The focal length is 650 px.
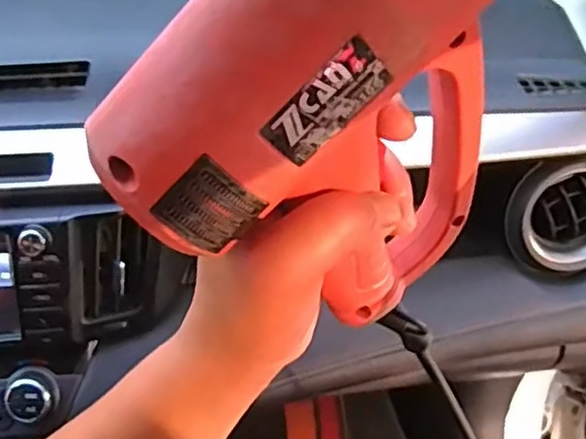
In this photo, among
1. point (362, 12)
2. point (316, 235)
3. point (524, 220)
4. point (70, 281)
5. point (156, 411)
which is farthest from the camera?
point (524, 220)

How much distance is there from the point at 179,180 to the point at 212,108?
0.025m

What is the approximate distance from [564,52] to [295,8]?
0.570m

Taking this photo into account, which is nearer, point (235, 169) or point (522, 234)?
point (235, 169)

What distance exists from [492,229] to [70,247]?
40.1 cm

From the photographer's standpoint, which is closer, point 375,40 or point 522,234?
point 375,40

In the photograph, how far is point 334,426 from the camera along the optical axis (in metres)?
1.166

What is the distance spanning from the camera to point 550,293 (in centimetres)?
65.6

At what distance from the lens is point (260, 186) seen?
0.223 metres

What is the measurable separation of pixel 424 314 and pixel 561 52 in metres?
0.293

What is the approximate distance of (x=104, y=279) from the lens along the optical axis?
0.570 meters

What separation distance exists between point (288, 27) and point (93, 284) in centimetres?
41.8

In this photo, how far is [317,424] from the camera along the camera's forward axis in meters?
1.155

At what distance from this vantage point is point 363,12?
0.201 metres

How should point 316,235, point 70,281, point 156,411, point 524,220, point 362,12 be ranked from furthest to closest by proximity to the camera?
point 524,220
point 70,281
point 156,411
point 316,235
point 362,12

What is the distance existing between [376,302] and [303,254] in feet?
0.300

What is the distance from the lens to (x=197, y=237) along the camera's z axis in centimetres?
22.5

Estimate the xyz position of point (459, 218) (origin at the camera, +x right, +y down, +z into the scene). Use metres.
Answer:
(0.077, 0.001, 0.318)

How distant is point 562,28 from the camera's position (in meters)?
0.730

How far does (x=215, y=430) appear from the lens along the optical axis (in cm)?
31.1

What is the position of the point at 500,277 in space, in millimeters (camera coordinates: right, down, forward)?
(203, 60, 671)

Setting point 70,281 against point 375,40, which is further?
point 70,281

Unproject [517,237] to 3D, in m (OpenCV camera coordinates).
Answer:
(0.213, 0.020, 0.658)
